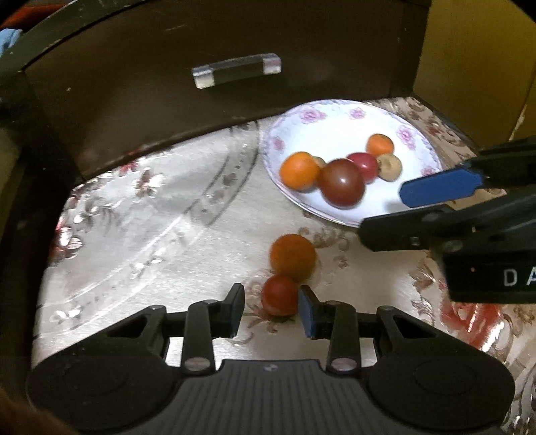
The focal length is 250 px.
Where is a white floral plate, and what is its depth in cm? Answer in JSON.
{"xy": [335, 134], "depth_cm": 26.4}
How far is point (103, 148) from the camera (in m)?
0.239
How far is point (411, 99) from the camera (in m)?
0.308
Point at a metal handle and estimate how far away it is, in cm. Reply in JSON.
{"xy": [236, 69], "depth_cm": 21.1}
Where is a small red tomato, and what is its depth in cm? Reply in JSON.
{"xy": [280, 295], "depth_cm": 14.9}
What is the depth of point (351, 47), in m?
0.229
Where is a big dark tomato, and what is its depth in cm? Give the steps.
Pixel: (342, 183)
Edge pixels: (330, 161), (354, 206)
Size in the image = sqrt((354 - 330)**2 + (206 - 161)**2) = 51 px
Real size ~ 4.1 cm
Distance = focal length * real size / size in the image = 250 * 4.1 / 51 = 20.1 cm
